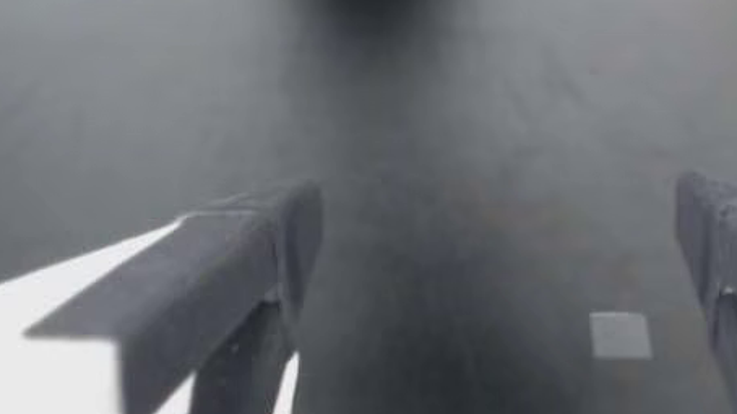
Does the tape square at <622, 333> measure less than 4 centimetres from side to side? yes
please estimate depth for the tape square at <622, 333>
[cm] 33.2 centimetres
